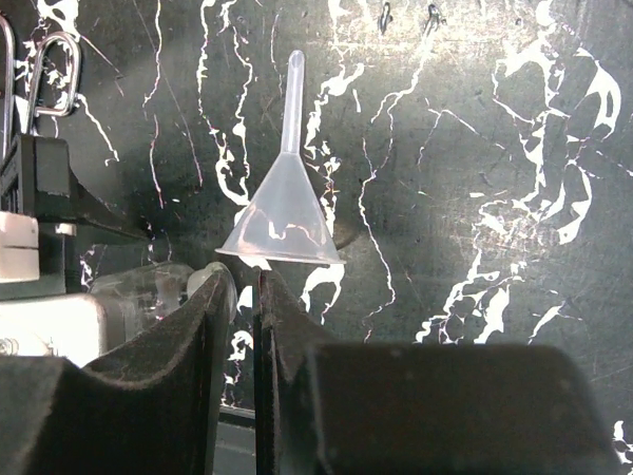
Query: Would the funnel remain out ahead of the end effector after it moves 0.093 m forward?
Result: nope
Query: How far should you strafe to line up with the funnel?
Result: Probably 0.02 m to the right.
